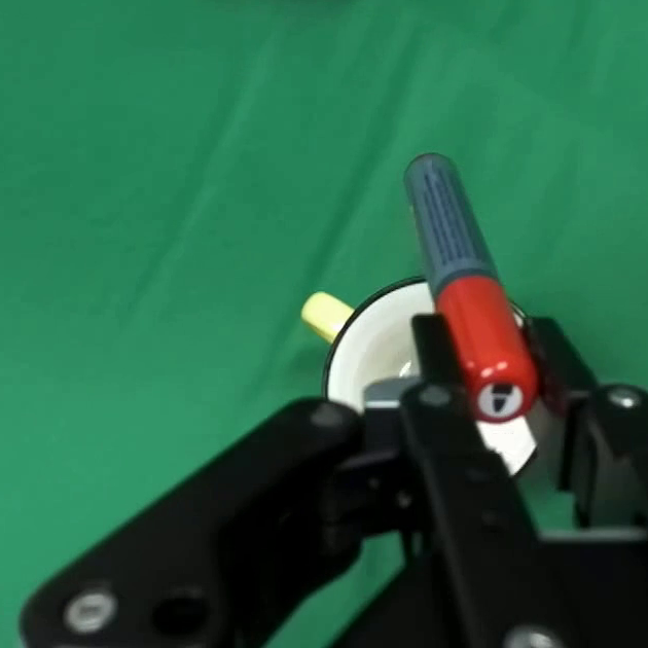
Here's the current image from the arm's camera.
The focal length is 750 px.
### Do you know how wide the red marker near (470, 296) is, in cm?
It's about 1.5 cm across.

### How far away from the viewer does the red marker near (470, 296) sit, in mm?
It's roughly 171 mm from the lens.

